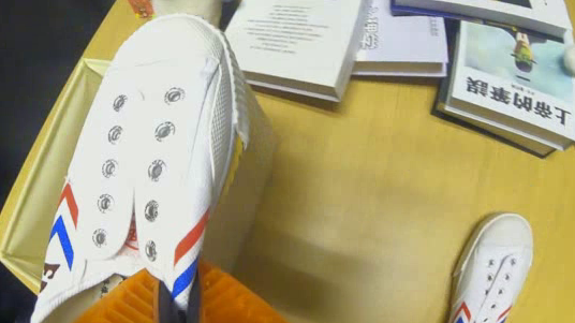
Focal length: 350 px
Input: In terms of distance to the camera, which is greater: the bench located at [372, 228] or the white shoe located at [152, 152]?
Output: The bench.
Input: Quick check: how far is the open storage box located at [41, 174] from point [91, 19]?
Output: 846 millimetres.
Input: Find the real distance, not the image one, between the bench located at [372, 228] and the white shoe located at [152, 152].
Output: 307 millimetres.
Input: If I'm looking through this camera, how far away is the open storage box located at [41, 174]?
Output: 300 millimetres.
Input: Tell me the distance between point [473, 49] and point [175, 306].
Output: 397 millimetres.
